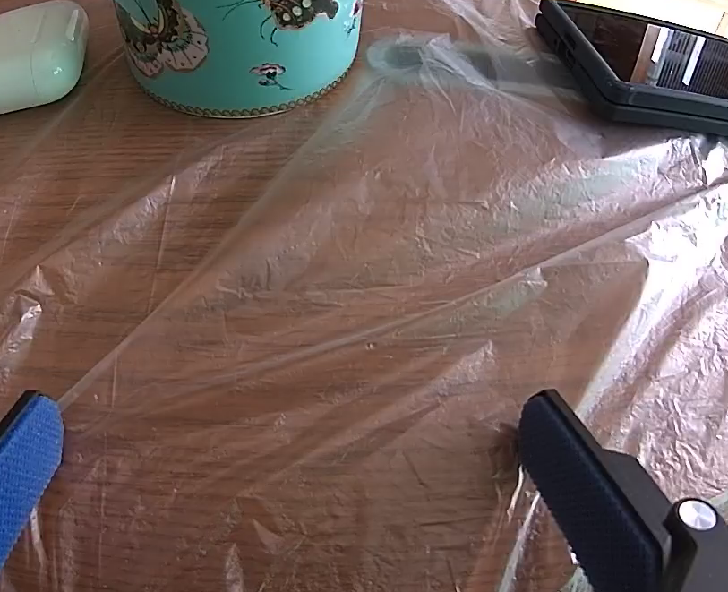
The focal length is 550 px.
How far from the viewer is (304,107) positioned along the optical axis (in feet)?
0.522

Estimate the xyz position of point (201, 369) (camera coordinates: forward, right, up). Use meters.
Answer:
(0.115, -0.035, -0.016)

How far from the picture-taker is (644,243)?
148mm

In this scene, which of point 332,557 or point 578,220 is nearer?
point 332,557

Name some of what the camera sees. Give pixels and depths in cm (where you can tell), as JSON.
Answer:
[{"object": "white earbud case", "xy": [26, 67], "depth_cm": 14.3}, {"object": "thin clear plastic sheet", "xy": [384, 276]}, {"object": "dark cased phone", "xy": [689, 74], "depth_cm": 18.3}]

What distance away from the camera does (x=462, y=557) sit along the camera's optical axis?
101 millimetres

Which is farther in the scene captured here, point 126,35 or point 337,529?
point 126,35

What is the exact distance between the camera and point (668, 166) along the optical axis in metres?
0.168

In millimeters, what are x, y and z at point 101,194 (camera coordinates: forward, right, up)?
(135, -71, 27)

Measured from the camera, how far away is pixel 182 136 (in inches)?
5.86

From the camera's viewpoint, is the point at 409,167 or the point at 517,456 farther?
the point at 409,167

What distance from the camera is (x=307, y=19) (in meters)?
0.136

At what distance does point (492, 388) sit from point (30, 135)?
15.2 cm

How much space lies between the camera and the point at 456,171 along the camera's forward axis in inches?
6.00

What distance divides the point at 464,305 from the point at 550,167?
2.34 inches

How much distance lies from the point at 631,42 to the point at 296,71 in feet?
0.460

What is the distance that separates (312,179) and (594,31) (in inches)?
5.31

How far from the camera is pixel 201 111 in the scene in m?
0.153
